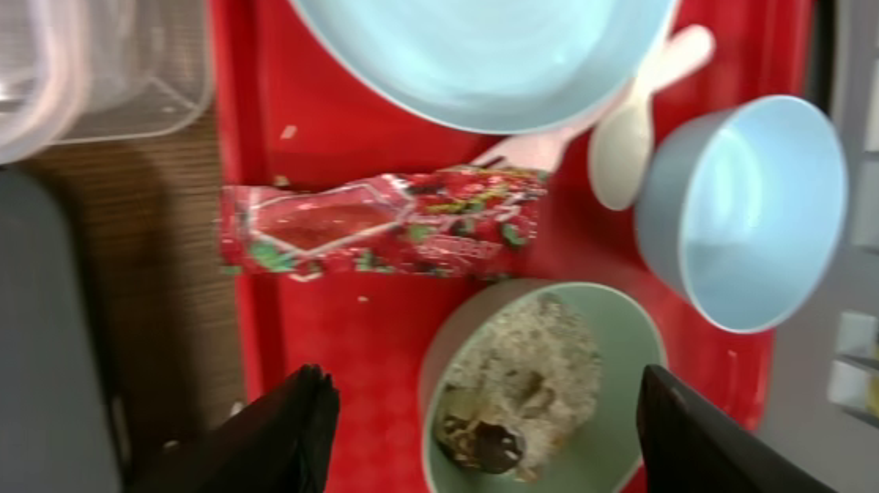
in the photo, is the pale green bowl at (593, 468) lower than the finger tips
Yes.
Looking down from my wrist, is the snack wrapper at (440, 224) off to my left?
Yes.
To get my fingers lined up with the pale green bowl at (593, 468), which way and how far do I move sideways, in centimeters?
5.2 cm to the right.
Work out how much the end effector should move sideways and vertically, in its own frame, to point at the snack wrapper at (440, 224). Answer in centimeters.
2.0 cm to the left; 3.0 cm down.
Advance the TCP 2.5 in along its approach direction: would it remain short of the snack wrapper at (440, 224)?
Yes.
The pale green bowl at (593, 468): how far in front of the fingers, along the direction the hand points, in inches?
3.8 in.
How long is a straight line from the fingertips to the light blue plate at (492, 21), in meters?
0.172 m.
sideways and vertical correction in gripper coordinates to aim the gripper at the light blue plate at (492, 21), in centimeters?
0.3 cm to the right; 4.9 cm up.
